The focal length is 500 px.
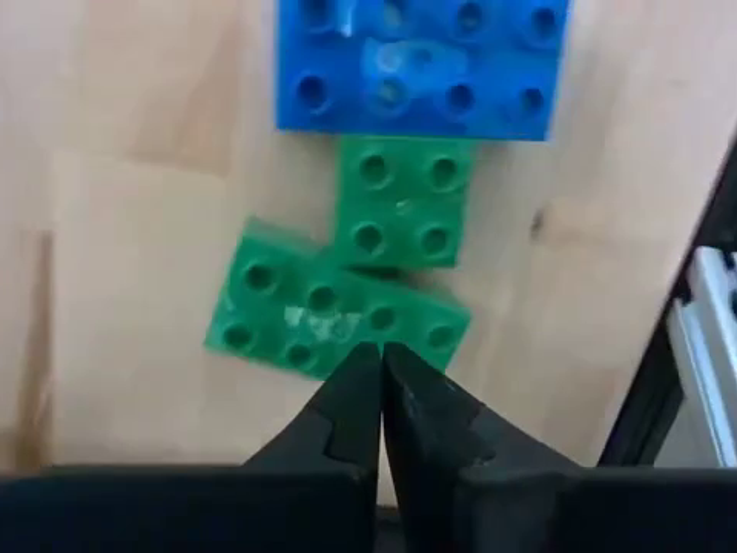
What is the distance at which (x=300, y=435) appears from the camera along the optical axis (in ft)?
0.21

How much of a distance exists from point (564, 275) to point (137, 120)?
0.436 feet

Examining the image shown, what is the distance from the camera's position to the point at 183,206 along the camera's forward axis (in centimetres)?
13.5

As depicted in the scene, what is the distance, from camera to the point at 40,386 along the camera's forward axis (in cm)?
14.6

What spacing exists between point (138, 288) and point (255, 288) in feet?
0.12

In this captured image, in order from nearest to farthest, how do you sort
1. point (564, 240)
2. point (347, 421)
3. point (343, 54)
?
1. point (347, 421)
2. point (343, 54)
3. point (564, 240)

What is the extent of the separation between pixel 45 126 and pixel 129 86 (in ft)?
0.08

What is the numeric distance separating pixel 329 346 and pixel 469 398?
6.9 centimetres

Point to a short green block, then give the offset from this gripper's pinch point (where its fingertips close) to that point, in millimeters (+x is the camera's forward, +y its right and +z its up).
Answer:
(404, 200), offset (18, 6, 39)

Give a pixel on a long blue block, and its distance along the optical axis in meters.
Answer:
(419,69), 0.117 meters

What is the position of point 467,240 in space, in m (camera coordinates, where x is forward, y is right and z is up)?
(0.151, 0.029, 0.011)

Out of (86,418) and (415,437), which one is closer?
(415,437)

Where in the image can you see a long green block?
(350, 341)

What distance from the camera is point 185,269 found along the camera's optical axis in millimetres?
141

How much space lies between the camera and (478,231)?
151 millimetres

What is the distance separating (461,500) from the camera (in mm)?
60

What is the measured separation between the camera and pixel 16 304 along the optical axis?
0.447 feet

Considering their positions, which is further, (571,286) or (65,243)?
(571,286)

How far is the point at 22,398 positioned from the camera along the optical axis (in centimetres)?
14.6

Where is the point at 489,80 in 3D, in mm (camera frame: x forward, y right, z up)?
(120, 28, 46)
